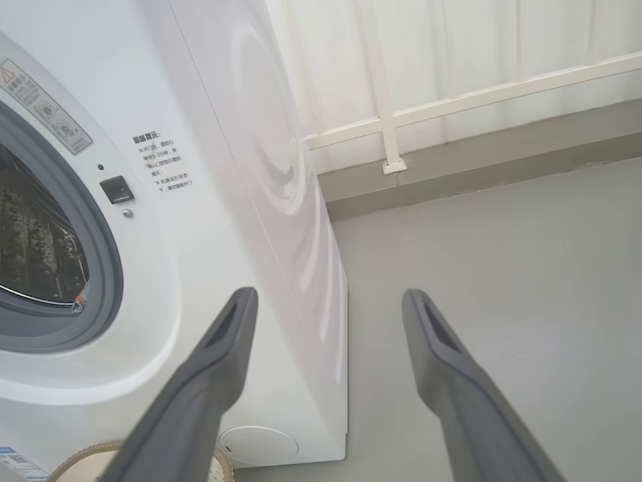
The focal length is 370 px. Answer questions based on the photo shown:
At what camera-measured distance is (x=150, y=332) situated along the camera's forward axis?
41.1 cm

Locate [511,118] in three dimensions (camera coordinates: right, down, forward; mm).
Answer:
(649, -417, 1280)

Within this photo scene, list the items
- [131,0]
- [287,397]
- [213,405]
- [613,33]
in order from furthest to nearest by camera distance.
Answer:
[613,33], [287,397], [131,0], [213,405]

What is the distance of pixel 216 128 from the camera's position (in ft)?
1.036

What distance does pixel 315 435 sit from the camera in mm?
472

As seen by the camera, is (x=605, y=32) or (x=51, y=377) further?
(x=605, y=32)

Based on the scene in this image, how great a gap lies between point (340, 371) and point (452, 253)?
0.457 meters

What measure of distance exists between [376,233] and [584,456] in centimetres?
72.0

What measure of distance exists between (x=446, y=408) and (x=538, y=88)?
4.293 ft

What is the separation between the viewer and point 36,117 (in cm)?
29.8

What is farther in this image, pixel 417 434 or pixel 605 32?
pixel 605 32

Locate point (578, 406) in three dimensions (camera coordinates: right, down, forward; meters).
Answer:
(0.370, 0.236, 0.502)

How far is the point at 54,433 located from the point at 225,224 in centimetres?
47.3

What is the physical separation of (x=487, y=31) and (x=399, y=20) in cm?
25.6

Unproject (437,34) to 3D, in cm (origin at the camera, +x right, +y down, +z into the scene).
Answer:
(33.7, -60.1, 110.6)

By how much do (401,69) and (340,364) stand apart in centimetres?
94.7

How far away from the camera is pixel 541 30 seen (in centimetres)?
106.0

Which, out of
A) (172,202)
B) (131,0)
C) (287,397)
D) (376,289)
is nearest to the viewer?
(131,0)

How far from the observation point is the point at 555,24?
1047mm

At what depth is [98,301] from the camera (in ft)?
1.280

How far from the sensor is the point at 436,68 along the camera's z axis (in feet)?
3.781

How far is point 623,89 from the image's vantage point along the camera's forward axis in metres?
1.190
